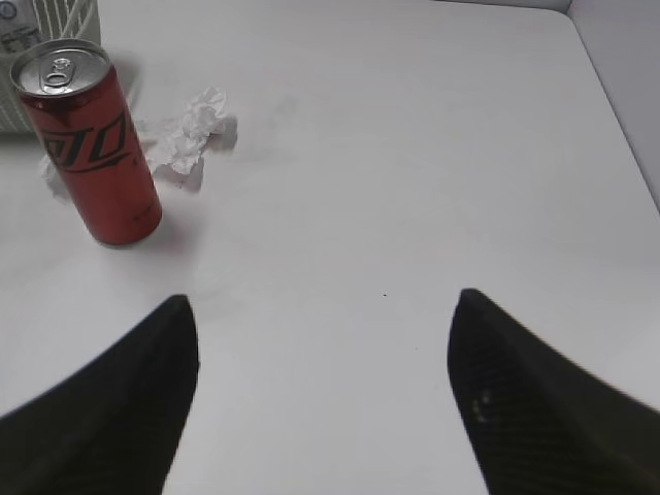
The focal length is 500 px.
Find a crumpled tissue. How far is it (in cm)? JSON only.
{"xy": [191, 128], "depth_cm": 44.5}
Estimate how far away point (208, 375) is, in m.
0.326
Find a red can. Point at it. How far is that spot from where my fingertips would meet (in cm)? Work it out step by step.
Where the fingertips would meet: pixel (327, 334), depth ~ 12.1 cm
Red can: pixel (88, 139), depth ~ 30.2 cm
Forward = object depth - fingertip depth = 30.2 - 12.1 = 18.1 cm
Right of the fingertips ~ -14.3 cm
Down from the fingertips ~ -7.8 cm
Distance = sqrt(forward**2 + right**2 + down**2) = sqrt(18.1**2 + (-14.3)**2 + (-7.8)**2) = 24.4 cm
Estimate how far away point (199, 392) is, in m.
0.319
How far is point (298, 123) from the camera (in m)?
0.486
